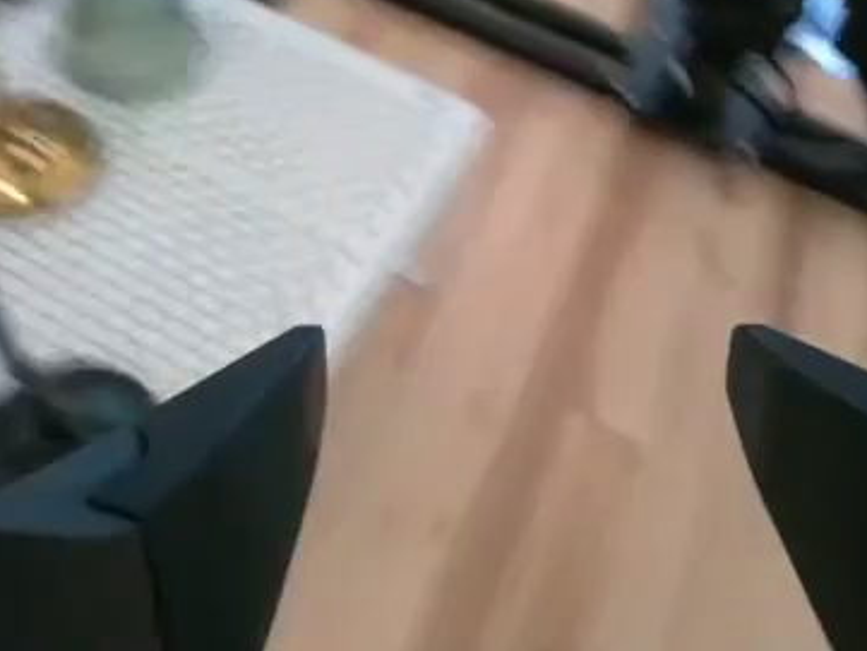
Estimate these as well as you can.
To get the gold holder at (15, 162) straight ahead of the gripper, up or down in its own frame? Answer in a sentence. Go down.
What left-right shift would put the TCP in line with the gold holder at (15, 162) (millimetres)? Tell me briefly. Close to 200mm to the left.
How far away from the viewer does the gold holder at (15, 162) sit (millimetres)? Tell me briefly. About 328mm from the camera.
